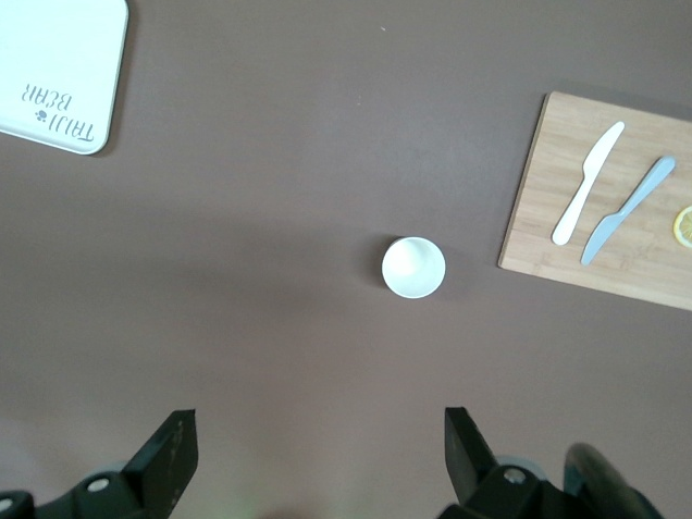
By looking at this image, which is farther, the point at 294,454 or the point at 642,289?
the point at 294,454

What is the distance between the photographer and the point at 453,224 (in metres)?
0.584

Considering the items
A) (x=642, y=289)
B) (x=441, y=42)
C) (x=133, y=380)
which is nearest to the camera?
(x=441, y=42)

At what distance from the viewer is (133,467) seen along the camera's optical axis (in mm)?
115

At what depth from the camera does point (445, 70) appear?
551 mm

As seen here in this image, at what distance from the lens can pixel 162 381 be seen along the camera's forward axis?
63.5cm

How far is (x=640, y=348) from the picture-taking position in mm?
604

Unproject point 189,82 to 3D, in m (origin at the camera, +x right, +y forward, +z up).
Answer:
(-0.209, 0.563, 0.238)

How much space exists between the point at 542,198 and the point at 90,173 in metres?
0.623

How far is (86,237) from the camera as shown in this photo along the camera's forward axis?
0.602m

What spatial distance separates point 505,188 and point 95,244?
58.5 centimetres

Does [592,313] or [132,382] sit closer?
[592,313]

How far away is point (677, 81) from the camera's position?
54.4 centimetres

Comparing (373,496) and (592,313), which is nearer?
(592,313)

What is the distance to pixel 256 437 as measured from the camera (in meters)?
0.646

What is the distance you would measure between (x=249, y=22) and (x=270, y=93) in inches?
3.63

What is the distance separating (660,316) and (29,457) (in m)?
0.985

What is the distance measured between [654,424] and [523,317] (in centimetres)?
26.7

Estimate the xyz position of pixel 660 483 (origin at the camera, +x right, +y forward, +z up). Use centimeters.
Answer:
(48.5, 63.9, -34.6)

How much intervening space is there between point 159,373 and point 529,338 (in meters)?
0.552

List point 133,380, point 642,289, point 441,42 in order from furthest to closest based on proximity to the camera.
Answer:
point 133,380 > point 642,289 > point 441,42

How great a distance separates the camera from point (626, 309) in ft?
1.954

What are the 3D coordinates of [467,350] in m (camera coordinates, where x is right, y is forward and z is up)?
(0.178, 0.613, -0.134)
